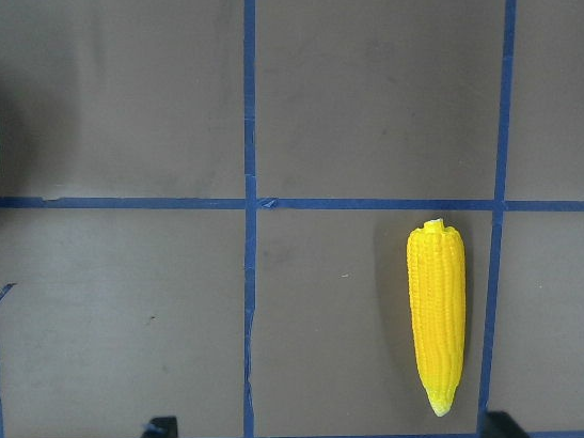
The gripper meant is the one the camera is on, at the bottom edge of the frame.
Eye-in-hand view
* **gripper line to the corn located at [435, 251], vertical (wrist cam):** Up 26 mm
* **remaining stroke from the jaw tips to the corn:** 276 mm
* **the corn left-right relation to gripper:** Right
